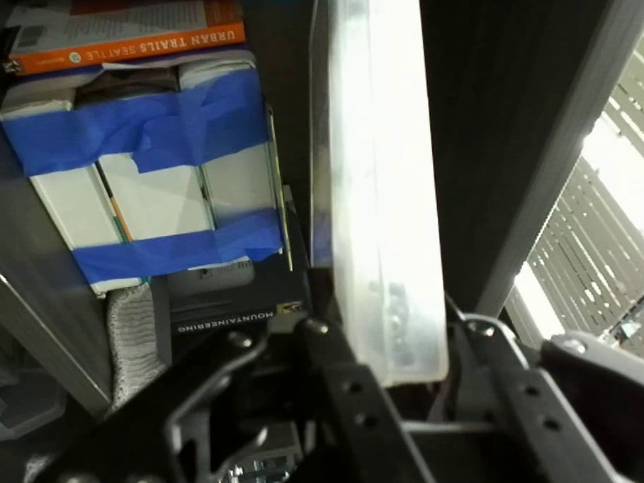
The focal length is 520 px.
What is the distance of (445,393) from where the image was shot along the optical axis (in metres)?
0.139

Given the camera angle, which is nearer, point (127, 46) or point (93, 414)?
point (127, 46)

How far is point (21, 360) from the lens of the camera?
2.307ft

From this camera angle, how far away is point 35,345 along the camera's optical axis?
372 mm

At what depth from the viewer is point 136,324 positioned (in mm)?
559

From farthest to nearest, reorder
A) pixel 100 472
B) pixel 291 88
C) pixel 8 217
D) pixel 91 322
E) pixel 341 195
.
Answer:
pixel 291 88, pixel 91 322, pixel 8 217, pixel 341 195, pixel 100 472

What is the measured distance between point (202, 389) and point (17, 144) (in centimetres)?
33.2

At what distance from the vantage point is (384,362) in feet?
0.429

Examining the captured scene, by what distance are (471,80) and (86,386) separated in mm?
403

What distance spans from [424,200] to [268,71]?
559mm

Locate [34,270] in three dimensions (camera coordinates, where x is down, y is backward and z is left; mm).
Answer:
(21, -359, 208)

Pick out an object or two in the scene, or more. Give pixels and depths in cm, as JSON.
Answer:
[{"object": "translucent plastic case", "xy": [379, 190], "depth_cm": 14.1}, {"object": "dark shelf board", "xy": [482, 97], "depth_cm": 37.9}]

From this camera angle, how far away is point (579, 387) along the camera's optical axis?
0.119 meters

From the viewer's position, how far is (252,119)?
391mm

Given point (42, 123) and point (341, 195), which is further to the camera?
point (42, 123)

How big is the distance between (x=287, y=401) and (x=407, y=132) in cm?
7.9

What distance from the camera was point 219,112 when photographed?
0.377 metres

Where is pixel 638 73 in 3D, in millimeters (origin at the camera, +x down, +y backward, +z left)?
(-1126, -3685, -2106)
